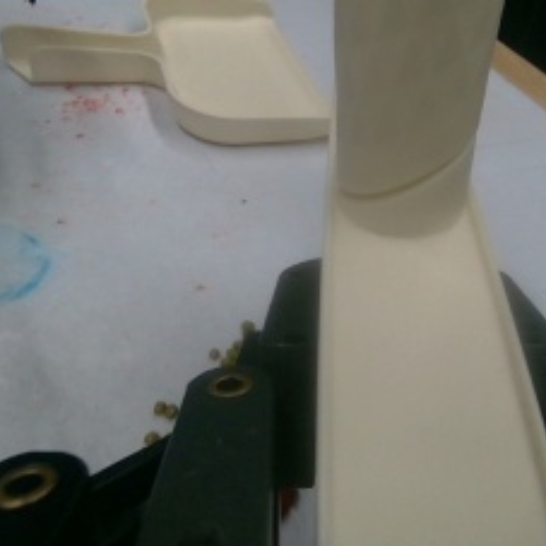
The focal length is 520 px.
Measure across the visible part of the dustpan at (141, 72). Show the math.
Actual span ≈ 17.7 cm
Opposite edges: (20, 72), (306, 72)
Span in pixels = 306 - 20 = 286 px
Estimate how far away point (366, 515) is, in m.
0.063
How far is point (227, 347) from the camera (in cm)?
20.6
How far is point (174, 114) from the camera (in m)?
0.301
